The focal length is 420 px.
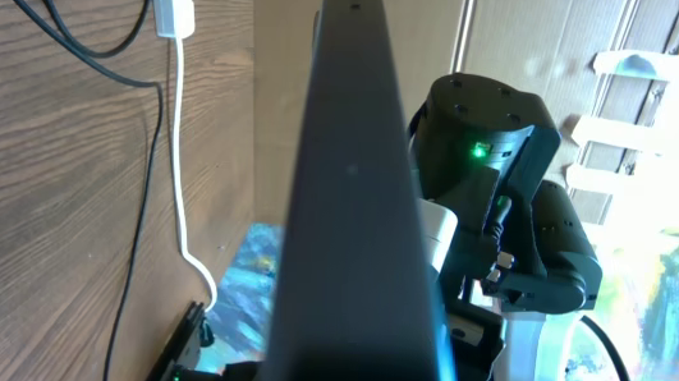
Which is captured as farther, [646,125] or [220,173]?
[646,125]

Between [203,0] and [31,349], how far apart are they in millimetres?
492

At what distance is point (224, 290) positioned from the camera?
116.2cm

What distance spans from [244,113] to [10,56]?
61.1 cm

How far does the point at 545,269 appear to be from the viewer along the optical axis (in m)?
0.255

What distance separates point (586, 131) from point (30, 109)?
100.0 centimetres

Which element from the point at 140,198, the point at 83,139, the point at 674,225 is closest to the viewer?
the point at 83,139

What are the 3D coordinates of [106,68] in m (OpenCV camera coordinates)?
(-0.220, -0.115, 0.378)

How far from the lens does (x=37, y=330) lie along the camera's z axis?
1.053 ft

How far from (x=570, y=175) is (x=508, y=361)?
780 millimetres

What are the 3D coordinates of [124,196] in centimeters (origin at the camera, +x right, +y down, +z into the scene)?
(-23.1, 0.6, 43.4)

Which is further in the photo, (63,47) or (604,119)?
(604,119)

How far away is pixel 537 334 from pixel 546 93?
733 millimetres

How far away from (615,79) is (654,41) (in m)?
0.093

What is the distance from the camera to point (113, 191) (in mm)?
411

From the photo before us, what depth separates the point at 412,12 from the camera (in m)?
0.858

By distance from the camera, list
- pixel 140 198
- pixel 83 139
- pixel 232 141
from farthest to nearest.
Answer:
pixel 232 141 > pixel 140 198 > pixel 83 139

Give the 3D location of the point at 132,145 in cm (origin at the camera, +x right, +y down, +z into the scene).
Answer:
(-22.5, -4.9, 43.9)

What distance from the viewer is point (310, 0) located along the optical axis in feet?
2.809

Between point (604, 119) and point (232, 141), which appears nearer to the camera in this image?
point (232, 141)

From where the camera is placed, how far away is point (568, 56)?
878 mm

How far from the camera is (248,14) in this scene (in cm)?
83.4

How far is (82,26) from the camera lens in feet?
1.108
